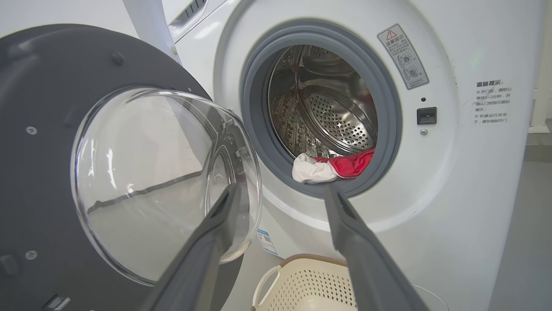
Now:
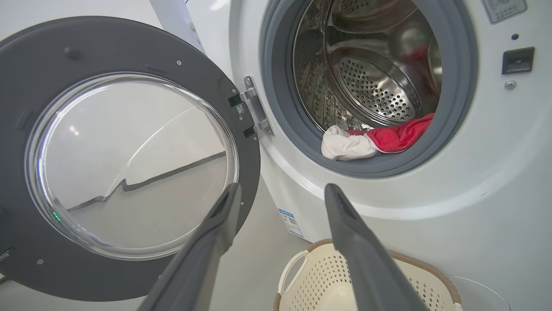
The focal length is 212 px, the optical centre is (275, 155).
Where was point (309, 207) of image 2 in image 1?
[282, 226]
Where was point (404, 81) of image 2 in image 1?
[362, 116]
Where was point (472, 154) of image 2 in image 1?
[403, 181]
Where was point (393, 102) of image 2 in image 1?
[355, 132]
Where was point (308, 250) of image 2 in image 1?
[281, 265]
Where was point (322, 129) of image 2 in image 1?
[293, 156]
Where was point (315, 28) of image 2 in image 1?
[288, 68]
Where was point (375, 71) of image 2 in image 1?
[339, 106]
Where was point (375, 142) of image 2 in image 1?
[335, 169]
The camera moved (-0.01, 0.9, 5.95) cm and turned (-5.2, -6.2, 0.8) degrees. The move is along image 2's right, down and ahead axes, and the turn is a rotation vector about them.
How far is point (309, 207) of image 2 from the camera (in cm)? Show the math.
Match in image 1: (282, 226)
Lens distortion: small
With the camera's turn undone = (282, 226) rotated by (5.2, 6.2, -0.8) degrees = (306, 205)
Shift in x = 306 - 309 = -3 px, too small to triangulate
Estimated depth ~ 51.6 cm
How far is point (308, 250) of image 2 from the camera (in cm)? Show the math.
Match in image 1: (281, 265)
Lens distortion: small
With the camera's turn undone = (281, 265) rotated by (5.2, 6.2, -0.8) degrees = (305, 242)
Shift in y = 242 - 250 = -8 px, too small to triangulate
Estimated depth ~ 45.5 cm
